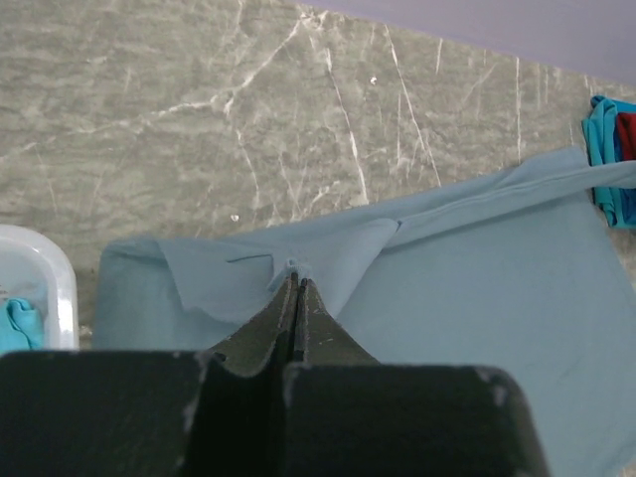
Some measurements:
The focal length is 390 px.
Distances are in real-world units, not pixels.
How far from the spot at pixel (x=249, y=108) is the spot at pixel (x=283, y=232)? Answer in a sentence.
A straight line from the spot at pixel (x=283, y=232) to the spot at pixel (x=249, y=108) would be 136 mm long.
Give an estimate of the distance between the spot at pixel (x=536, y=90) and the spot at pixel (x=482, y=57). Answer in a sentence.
The actual distance between the spot at pixel (x=536, y=90) and the spot at pixel (x=482, y=57) is close to 108 mm.
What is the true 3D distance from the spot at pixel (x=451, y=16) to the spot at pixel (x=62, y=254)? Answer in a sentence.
In the real scene, the spot at pixel (x=451, y=16) and the spot at pixel (x=62, y=254) are separated by 540 mm, point to point.
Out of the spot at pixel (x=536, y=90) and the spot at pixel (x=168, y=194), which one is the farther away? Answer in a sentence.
Between the spot at pixel (x=536, y=90) and the spot at pixel (x=168, y=194), the object deeper in the scene is the spot at pixel (x=536, y=90).
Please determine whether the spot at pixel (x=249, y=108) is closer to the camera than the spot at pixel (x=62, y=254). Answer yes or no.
no
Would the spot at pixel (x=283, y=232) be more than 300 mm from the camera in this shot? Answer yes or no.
yes
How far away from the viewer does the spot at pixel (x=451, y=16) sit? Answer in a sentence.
The spot at pixel (x=451, y=16) lies at roughly 517 mm from the camera.
